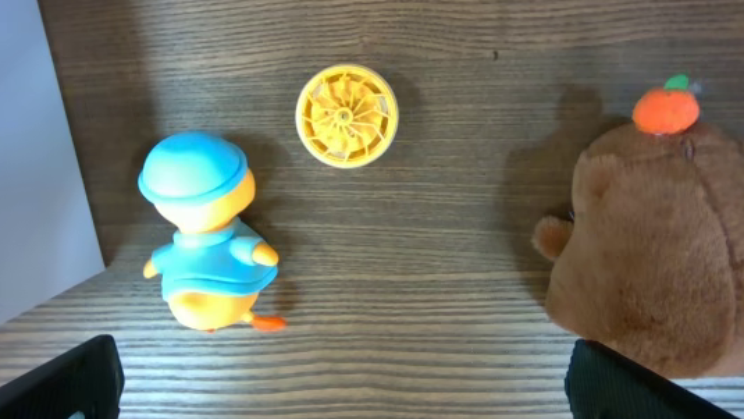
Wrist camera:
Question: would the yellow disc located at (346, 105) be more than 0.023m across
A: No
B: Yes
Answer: B

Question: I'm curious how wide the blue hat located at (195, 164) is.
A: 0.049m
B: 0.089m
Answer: A

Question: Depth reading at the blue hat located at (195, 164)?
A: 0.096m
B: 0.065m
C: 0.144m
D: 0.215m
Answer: D

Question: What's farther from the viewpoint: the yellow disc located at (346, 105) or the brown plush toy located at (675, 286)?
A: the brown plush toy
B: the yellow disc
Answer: B

